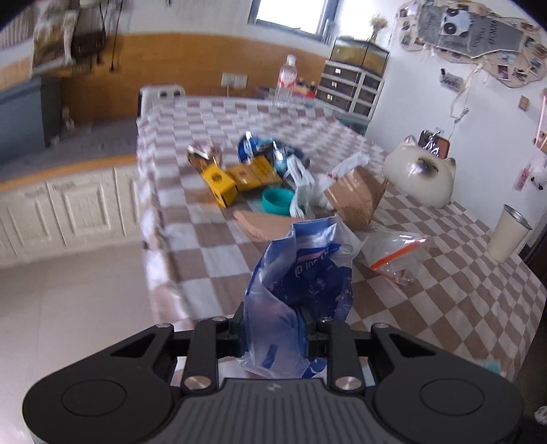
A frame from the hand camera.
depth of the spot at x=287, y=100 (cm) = 79.5
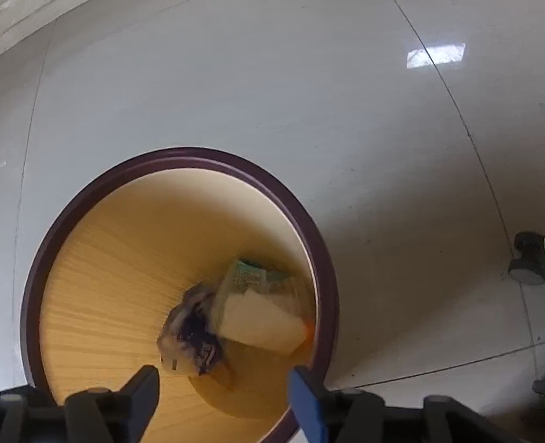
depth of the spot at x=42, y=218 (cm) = 64.5
